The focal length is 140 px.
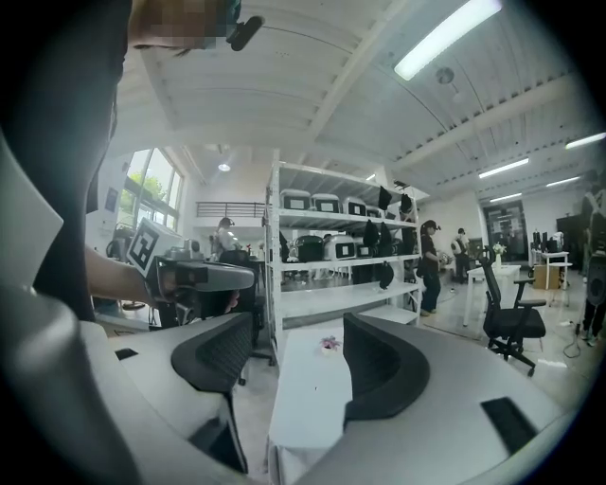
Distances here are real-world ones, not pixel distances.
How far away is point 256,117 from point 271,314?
7.771ft

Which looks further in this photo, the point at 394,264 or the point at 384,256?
the point at 394,264

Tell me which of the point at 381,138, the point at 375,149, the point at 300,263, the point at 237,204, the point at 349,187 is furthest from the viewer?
the point at 237,204

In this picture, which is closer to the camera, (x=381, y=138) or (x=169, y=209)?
(x=381, y=138)

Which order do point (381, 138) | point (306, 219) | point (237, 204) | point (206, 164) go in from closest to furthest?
point (306, 219)
point (381, 138)
point (206, 164)
point (237, 204)

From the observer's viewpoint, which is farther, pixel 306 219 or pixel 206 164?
pixel 206 164

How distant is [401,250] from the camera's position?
1703 millimetres

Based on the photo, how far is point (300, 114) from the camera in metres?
1.446

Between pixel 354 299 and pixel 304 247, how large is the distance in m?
0.692

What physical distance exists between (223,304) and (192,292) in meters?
0.051

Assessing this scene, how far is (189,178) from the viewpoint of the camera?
4.804 meters

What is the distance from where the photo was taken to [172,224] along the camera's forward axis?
4187mm

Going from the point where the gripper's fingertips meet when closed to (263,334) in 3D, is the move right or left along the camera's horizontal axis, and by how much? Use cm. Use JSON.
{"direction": "left", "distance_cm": 48.7}

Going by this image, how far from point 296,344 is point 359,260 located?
0.915m

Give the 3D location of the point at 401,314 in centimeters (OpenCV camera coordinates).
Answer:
(141.5, 99.7, 168.2)

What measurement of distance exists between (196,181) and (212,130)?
5.273 m

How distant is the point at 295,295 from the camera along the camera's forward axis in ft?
4.789

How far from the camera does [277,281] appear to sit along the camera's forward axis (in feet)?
3.228

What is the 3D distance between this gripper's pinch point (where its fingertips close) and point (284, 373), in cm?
50.9

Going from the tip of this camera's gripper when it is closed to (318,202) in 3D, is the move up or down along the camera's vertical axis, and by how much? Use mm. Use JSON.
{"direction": "up", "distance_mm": 441}

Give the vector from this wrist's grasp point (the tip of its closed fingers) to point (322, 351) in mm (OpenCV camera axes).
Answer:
(91, 396, 411)

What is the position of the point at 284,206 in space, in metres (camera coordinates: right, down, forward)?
(-0.145, -0.317, 1.146)

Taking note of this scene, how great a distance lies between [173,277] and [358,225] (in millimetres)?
1721

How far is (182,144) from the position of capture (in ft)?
4.771

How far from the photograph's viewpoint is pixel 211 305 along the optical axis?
194 millimetres

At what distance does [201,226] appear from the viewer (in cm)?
530.4

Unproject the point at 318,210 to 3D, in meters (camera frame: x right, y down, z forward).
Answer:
(0.147, -0.306, 1.265)
